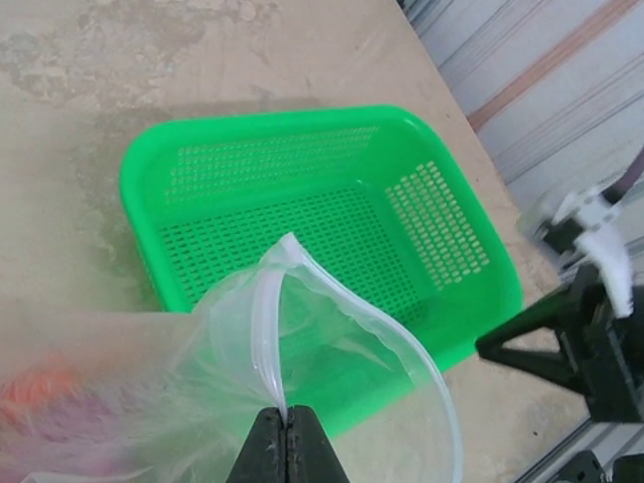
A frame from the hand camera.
Query: Need the farther of the spot at (636, 346) and the spot at (624, 116) from the camera.
Result: spot at (624, 116)
Query: Estimate depth: the spot at (395, 182). Measure in inches. Just the number.
Result: 24.5
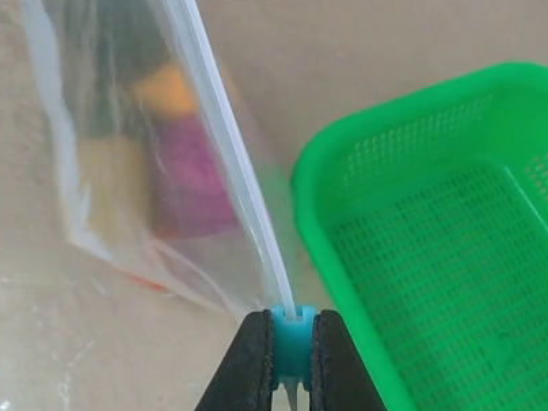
Query: Need the farther of the spot at (490, 102) and the spot at (512, 50) from the camera.
Result: spot at (512, 50)
Query: Estimate depth: the spot at (434, 73). Measure in inches. Just the number.
Result: 20.2
